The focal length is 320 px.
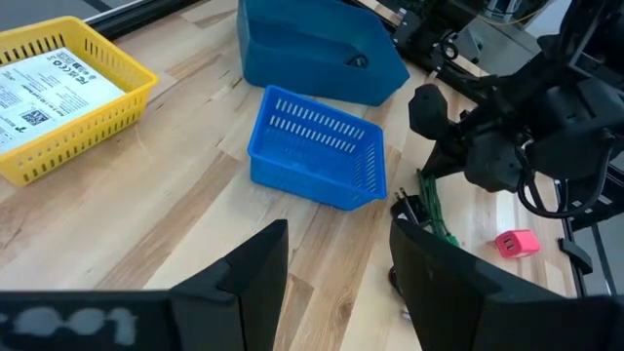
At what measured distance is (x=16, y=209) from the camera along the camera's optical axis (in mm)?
250

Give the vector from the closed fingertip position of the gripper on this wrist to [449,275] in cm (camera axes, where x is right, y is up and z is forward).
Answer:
(2.0, -0.2, -4.0)

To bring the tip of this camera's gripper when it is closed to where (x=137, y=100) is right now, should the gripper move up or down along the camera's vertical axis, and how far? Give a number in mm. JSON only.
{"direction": "up", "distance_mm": 95}

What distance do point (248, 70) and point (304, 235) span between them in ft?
0.771

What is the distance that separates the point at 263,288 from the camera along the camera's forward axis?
7.2cm

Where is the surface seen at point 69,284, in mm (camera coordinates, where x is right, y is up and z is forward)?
(-185, -80, 236)

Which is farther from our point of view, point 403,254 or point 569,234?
point 569,234

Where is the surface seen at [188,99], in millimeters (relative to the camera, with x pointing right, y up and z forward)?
(-153, 96, 384)

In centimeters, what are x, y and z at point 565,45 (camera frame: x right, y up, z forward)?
(22.8, 12.1, 28.3)

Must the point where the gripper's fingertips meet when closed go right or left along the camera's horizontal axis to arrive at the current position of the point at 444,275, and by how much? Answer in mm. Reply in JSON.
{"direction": "right", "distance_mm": 20}

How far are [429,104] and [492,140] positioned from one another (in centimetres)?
8.2

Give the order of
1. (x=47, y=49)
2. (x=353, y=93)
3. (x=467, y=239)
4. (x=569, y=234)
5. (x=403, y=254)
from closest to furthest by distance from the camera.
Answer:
1. (x=403, y=254)
2. (x=47, y=49)
3. (x=467, y=239)
4. (x=353, y=93)
5. (x=569, y=234)

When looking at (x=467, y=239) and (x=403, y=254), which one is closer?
(x=403, y=254)

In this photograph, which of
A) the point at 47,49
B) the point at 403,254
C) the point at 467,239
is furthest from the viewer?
the point at 467,239

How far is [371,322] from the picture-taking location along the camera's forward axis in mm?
313

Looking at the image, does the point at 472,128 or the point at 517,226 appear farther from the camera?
the point at 517,226

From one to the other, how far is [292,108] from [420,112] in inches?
6.09

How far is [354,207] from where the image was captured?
36.6cm

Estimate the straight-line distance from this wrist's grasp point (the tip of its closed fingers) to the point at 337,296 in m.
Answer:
0.228

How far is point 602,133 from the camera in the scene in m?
0.258

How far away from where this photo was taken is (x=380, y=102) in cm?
52.5

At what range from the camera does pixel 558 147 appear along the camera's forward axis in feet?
0.904

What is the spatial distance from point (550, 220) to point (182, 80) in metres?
0.625

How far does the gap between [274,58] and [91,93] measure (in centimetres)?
20.9

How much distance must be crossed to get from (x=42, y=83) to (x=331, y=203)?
11.78 inches

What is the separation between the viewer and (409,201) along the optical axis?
38.5cm

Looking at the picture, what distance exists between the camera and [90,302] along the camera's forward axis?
0.035 m
